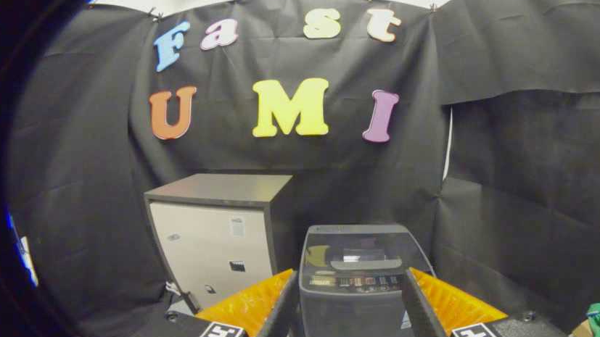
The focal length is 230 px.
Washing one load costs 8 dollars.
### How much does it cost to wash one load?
8 dollars

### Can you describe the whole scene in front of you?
I see a space draped in black cloth, with colourful letters reading "Fast UMI" on the back wall. Below them stand a cabinet with a pale front and a dark grey machine that looks like a small top-loading washer. My two orange gripper fingers reach in from the bottom of the view.

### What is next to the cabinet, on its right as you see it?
A dark grey machine that looks like a small top-loading washer is to the right of the cabinet.

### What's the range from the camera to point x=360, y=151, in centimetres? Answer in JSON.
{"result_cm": 109.1}

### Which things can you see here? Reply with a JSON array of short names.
["colourful letters", "black cloth", "cabinet", "dark grey washing machine", "orange gripper fingers"]

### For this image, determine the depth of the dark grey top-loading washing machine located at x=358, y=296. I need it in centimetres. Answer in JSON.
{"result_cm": 47.9}

